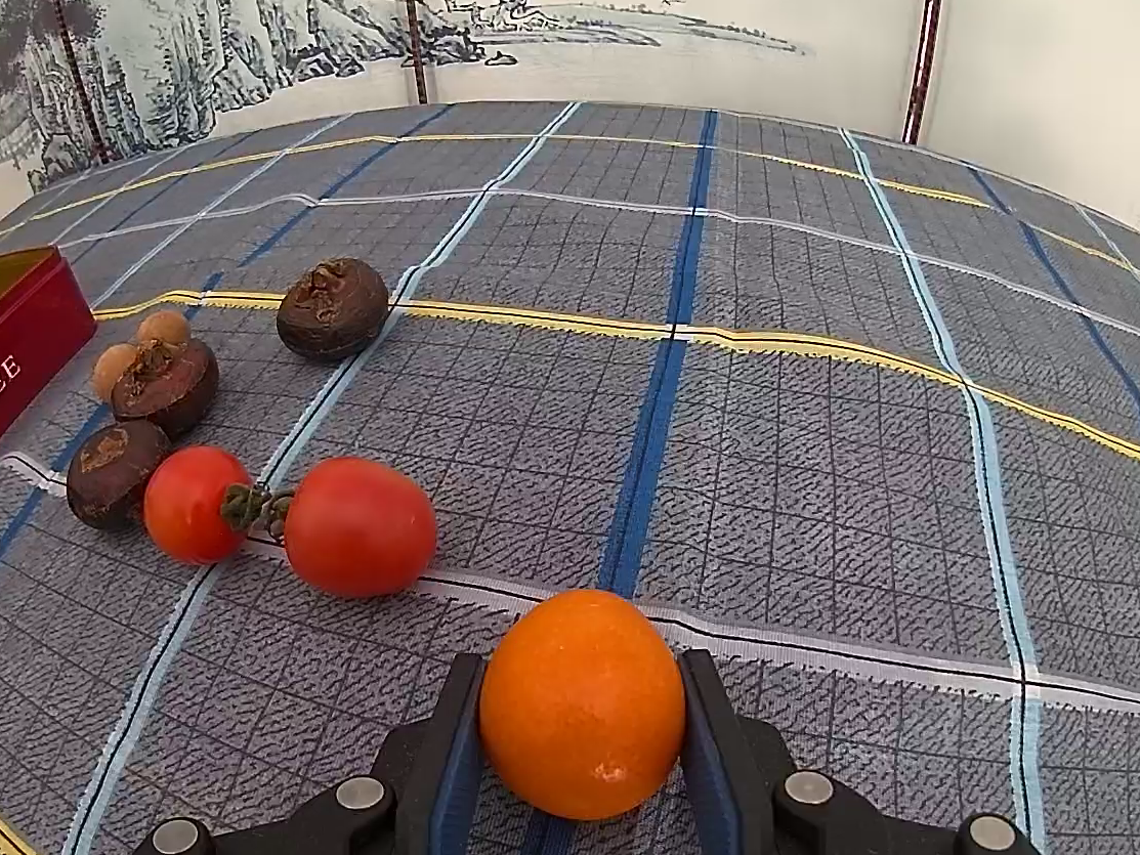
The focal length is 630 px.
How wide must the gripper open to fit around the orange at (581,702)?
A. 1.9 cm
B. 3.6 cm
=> B.
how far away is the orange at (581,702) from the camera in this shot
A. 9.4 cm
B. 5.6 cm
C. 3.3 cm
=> A.
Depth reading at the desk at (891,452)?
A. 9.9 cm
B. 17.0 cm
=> B.
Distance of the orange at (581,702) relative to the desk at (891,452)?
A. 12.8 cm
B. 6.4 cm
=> A.
